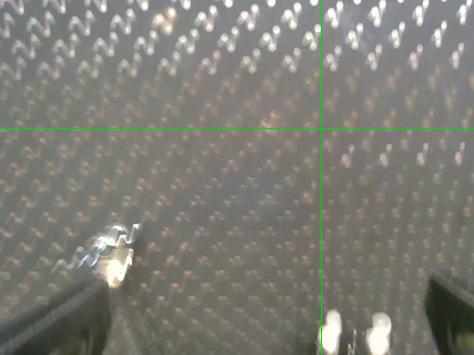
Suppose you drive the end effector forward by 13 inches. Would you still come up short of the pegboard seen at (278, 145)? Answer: No.
